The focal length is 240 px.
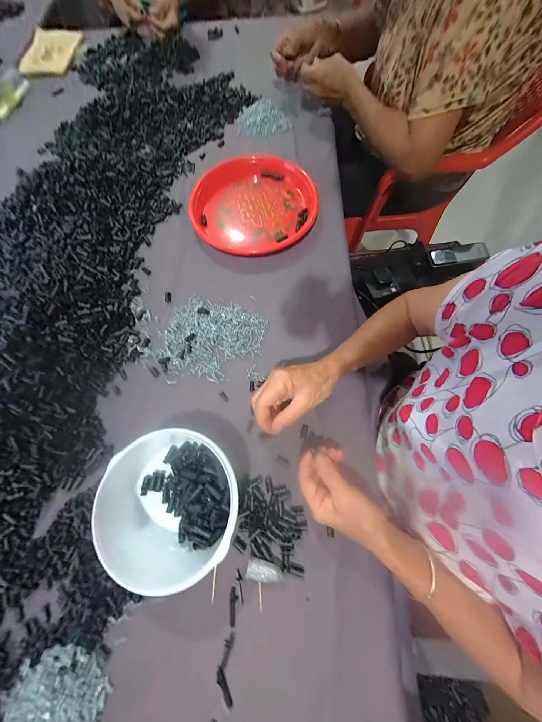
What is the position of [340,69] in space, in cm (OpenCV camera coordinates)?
(14.2, -59.1, 48.8)

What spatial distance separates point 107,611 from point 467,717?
78.8cm

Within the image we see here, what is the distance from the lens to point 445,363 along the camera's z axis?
0.299 metres

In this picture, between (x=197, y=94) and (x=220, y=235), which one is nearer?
(x=220, y=235)

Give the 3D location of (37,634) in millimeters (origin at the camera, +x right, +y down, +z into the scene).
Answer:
(-284, 333, 293)

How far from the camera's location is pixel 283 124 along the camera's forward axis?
0.573m

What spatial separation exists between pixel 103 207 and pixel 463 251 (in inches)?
31.33

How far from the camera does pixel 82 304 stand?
0.407 meters

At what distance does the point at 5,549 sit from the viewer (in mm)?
315

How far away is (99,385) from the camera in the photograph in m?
0.392

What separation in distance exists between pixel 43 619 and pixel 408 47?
104.1cm

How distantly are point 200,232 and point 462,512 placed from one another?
554 millimetres

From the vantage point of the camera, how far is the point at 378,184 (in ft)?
1.920

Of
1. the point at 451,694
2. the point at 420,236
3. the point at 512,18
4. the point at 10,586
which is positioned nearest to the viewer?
the point at 10,586

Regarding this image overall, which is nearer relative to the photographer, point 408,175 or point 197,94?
point 408,175

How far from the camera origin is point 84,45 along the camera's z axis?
2.195ft

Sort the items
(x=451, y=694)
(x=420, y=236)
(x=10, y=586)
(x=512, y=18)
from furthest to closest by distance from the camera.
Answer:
(x=420, y=236)
(x=451, y=694)
(x=512, y=18)
(x=10, y=586)

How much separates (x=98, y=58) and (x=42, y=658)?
1.273m

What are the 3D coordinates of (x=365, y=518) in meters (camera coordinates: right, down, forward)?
(0.107, 0.177, 0.271)

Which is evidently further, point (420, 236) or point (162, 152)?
point (420, 236)

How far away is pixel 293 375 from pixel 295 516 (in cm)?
19.7

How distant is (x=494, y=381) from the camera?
21.6cm

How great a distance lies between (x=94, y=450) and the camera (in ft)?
1.183
